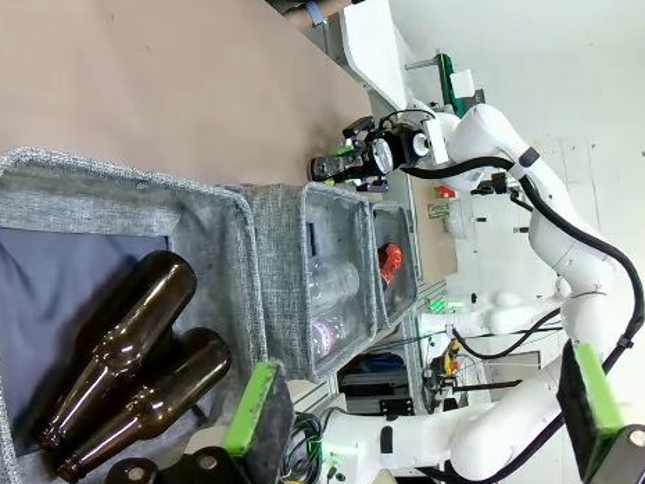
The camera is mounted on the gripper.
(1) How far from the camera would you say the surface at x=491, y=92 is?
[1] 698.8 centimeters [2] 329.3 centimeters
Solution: [2] 329.3 centimeters
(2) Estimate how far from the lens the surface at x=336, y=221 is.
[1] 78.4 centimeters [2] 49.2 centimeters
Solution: [1] 78.4 centimeters
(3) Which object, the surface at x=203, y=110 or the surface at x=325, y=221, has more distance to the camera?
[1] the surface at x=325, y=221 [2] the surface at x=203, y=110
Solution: [1] the surface at x=325, y=221
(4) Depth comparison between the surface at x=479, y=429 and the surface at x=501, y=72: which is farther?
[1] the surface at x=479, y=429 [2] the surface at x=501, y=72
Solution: [2] the surface at x=501, y=72
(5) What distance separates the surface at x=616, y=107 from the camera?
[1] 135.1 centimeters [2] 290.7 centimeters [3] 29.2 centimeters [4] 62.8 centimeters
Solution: [2] 290.7 centimeters
